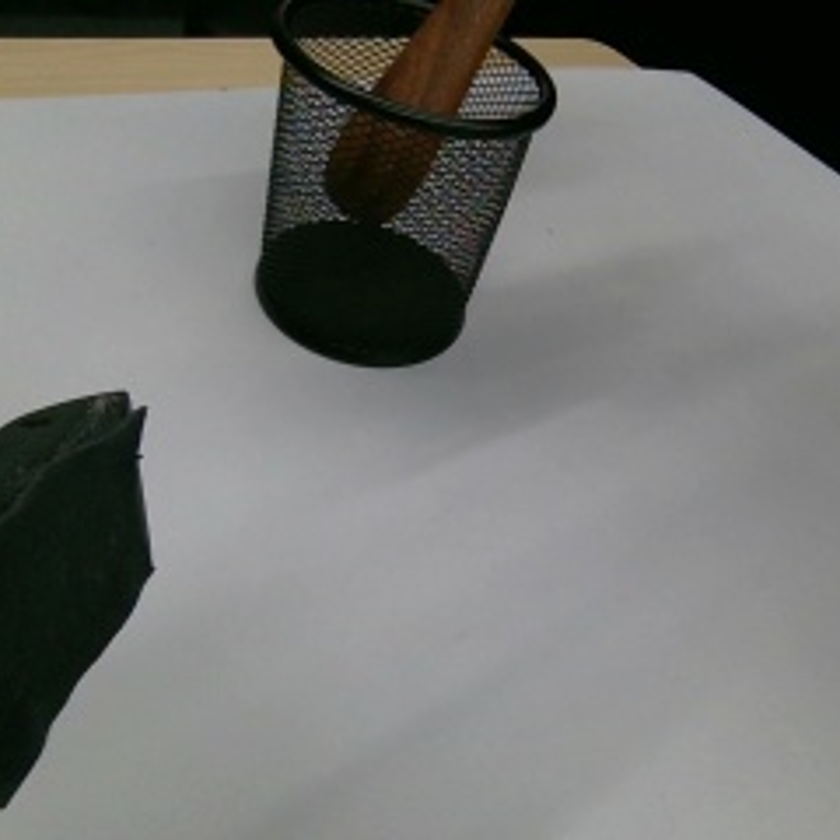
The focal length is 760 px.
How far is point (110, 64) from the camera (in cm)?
39.5
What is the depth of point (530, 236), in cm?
36.7
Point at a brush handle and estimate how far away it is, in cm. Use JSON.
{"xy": [379, 162], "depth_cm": 21.9}
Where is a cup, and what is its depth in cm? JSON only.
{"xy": [365, 274], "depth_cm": 25.0}
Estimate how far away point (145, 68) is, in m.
0.40
